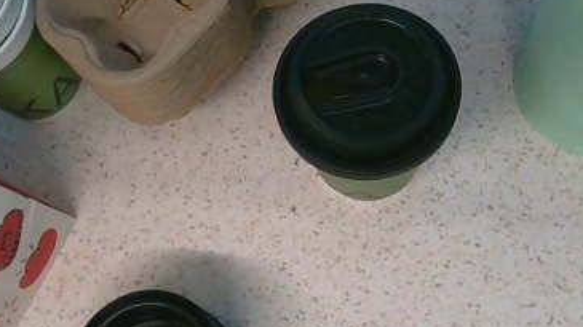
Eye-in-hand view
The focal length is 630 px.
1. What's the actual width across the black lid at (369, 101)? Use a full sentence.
For the black lid at (369, 101), the width is 88 mm.
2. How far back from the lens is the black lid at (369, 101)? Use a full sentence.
From where the picture was taken, the black lid at (369, 101) is about 285 mm away.
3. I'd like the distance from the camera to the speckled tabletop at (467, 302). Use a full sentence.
The speckled tabletop at (467, 302) is at a depth of 365 mm.
